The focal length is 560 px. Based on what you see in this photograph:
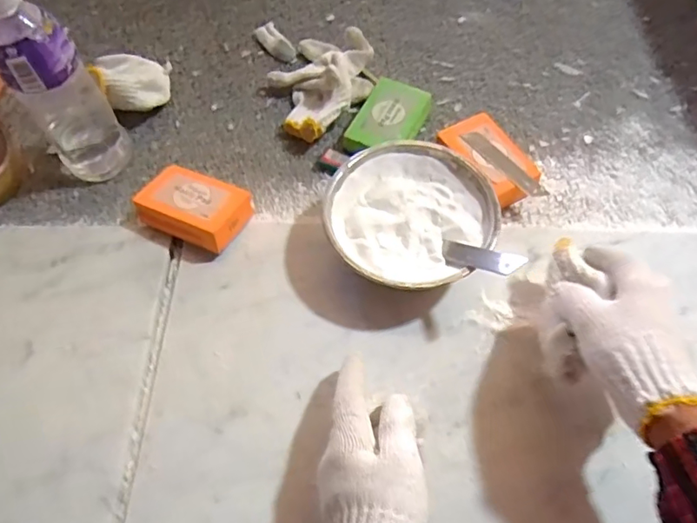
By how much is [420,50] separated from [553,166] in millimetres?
220

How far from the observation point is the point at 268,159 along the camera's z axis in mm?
585

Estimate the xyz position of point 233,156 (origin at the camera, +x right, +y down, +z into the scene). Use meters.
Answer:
(-0.121, -0.110, 0.586)

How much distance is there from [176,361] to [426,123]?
0.355 meters

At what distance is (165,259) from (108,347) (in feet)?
0.302

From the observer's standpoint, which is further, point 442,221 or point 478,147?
point 478,147

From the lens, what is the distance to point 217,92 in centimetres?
63.8

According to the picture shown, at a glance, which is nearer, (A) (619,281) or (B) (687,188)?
(A) (619,281)

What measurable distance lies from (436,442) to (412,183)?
22.3 centimetres

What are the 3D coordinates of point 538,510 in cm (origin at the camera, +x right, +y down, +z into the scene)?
(13.8, 18.0, 40.3)

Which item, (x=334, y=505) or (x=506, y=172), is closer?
(x=334, y=505)

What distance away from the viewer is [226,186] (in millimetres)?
518

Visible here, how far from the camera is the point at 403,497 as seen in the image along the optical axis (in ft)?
1.088

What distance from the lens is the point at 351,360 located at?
42.3 cm

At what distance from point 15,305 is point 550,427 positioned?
0.462 m

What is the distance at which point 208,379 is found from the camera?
0.454 m

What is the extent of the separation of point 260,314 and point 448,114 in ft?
1.013

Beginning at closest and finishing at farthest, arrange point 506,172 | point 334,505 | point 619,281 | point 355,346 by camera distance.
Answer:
point 334,505
point 619,281
point 355,346
point 506,172

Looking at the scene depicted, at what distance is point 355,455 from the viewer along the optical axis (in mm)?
355

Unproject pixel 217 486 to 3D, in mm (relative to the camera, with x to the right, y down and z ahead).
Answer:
(-97, 167, 415)

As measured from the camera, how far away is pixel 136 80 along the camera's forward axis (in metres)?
0.577

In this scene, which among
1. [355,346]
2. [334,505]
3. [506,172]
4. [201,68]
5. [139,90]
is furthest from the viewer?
[201,68]

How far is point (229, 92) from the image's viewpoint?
638mm
